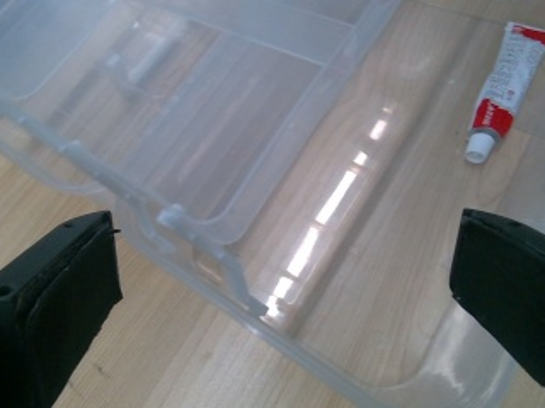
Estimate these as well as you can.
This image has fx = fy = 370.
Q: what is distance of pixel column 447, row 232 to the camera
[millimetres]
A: I'd estimate 266 mm.
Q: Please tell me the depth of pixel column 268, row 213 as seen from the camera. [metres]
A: 0.287 m.
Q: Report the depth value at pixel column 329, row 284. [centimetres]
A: The depth is 26.2 cm.
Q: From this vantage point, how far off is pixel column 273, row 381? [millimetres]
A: 242 mm or so.
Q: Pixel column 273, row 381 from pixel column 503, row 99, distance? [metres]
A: 0.261 m
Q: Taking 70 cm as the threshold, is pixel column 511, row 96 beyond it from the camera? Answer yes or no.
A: no
